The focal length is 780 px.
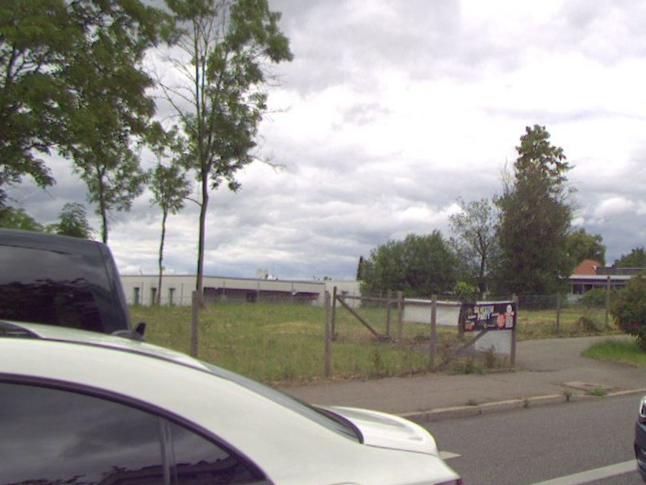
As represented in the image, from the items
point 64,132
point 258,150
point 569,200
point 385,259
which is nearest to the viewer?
point 64,132

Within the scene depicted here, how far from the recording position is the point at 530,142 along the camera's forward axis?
63.8 m

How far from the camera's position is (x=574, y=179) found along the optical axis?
65201mm

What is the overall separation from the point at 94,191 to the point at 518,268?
3332cm

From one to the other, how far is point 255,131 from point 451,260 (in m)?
28.6

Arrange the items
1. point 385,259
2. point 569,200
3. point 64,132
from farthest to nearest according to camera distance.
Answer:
1. point 569,200
2. point 385,259
3. point 64,132

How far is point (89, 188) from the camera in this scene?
39655 millimetres

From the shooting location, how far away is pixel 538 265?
58718mm

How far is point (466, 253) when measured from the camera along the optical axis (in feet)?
198

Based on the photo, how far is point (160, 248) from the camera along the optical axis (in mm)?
41025

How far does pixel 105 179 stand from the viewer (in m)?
40.2

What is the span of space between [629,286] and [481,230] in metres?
40.5

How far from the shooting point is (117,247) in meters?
4.85

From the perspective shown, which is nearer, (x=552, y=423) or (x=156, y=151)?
(x=552, y=423)

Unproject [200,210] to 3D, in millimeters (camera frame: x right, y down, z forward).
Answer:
(-5136, -1262, 33456)

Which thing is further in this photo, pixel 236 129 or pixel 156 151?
pixel 156 151

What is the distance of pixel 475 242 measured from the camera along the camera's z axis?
58817 millimetres

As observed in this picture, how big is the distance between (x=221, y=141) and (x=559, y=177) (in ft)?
138

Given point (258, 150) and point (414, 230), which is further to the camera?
point (414, 230)

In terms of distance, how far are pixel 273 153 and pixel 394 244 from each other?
923 inches

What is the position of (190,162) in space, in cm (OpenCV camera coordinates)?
(-555, -324, 3371)

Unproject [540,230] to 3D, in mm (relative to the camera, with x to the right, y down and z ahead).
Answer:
(16428, -846, 58367)

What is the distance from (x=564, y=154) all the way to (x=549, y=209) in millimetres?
7015
